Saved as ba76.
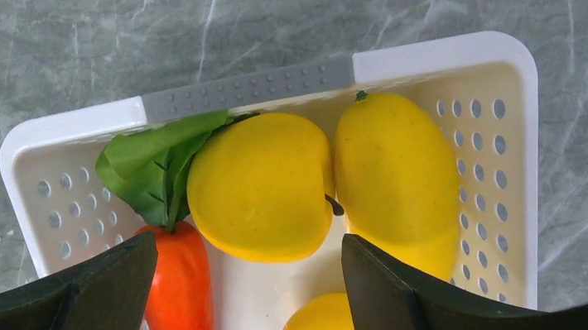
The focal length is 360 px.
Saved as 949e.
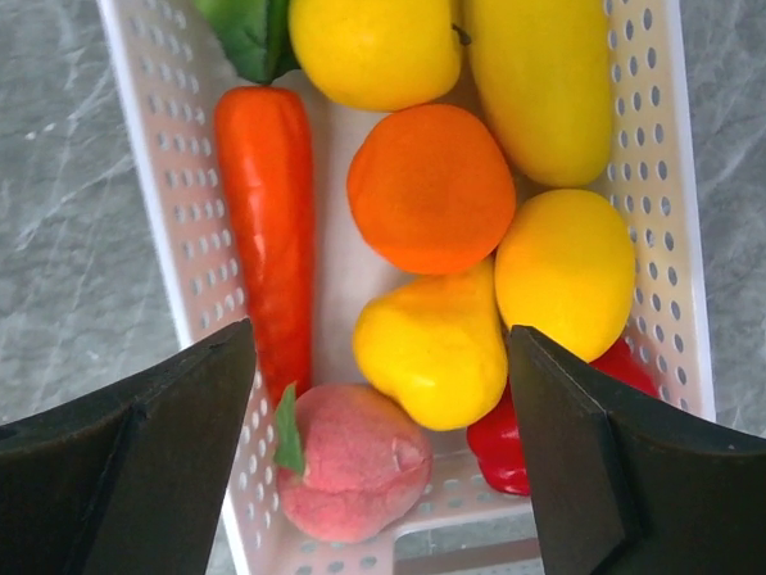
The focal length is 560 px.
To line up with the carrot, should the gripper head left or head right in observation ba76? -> Left
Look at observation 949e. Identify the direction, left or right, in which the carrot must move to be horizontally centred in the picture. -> Right
